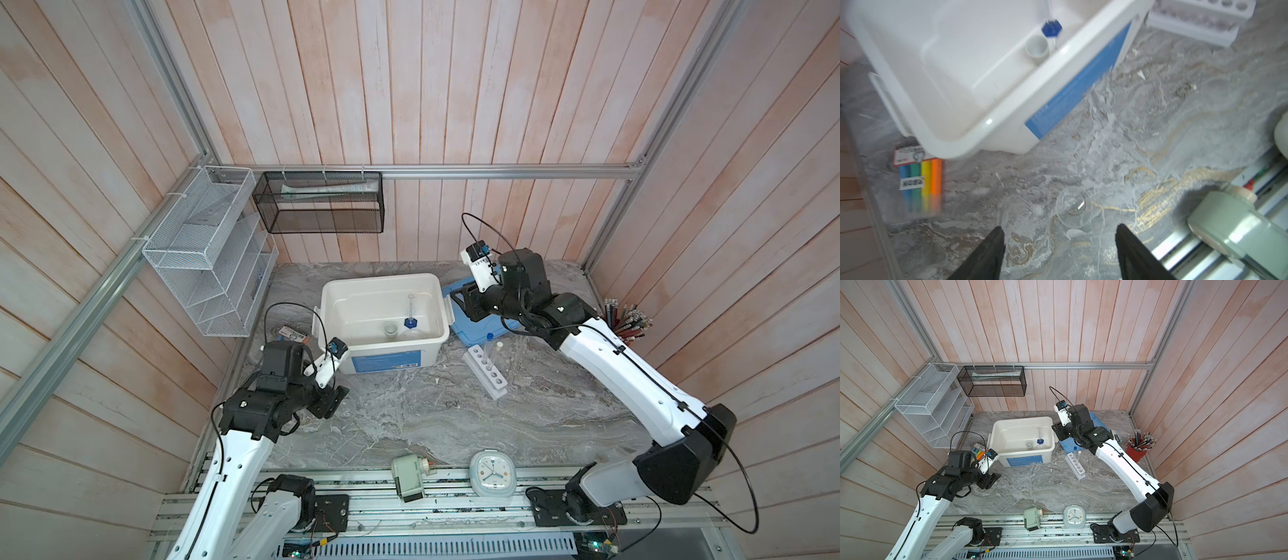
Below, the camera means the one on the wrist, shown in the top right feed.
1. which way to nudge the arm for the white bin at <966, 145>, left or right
left
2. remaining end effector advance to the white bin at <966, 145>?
50 mm
